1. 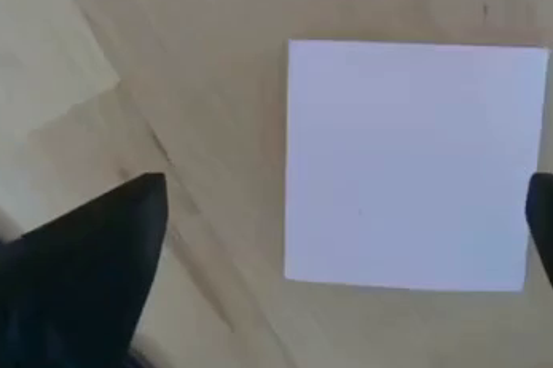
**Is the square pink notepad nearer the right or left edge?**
right

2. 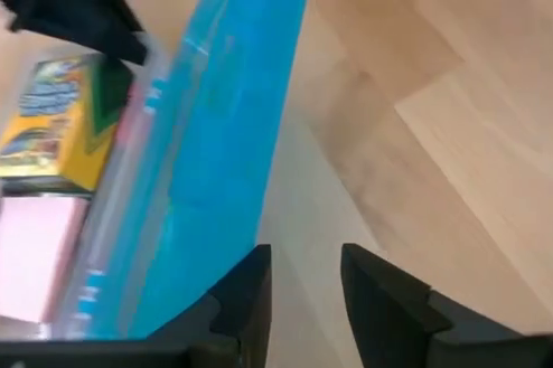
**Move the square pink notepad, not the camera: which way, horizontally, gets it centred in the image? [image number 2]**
right

